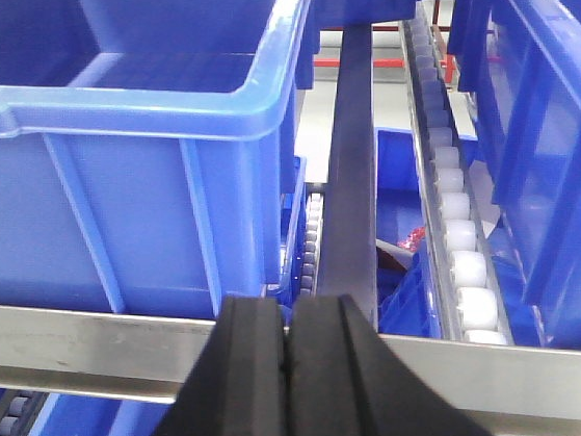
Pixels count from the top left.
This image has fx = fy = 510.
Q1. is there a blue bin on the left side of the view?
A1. Yes, there is.

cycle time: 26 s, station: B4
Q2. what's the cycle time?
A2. The cycle time is 26 s.

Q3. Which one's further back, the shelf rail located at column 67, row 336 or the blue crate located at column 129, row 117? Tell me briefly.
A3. Probably the shelf rail.

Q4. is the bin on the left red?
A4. No, it's blue.

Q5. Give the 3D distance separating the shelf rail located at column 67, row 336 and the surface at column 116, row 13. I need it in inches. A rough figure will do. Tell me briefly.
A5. It's about 19 inches.

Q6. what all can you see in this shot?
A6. Blue plastic bins, metal rails, a row of white rollers and a dark gripper at the bottom edge.

